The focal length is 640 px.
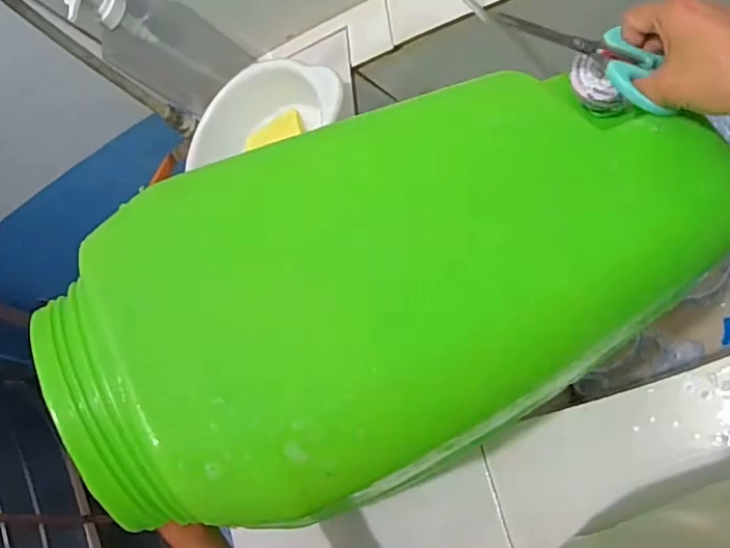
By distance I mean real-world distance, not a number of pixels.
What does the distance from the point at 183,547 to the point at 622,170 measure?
379 mm

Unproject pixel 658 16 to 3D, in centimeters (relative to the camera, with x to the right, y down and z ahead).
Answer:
(16.3, -14.5, 31.2)

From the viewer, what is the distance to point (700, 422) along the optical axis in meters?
0.441

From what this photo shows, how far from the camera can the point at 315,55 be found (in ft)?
2.427

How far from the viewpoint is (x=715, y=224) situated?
0.335 meters

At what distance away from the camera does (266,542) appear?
672 millimetres

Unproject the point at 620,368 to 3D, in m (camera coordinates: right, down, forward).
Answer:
(0.353, 0.144, 0.854)

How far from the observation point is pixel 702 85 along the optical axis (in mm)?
290

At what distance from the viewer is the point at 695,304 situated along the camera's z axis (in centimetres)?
82.0

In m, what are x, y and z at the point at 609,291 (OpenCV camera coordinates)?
(0.123, 0.011, 0.311)

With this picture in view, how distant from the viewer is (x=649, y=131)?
1.083 feet

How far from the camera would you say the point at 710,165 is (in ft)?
1.082

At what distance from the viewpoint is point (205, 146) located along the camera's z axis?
713 mm
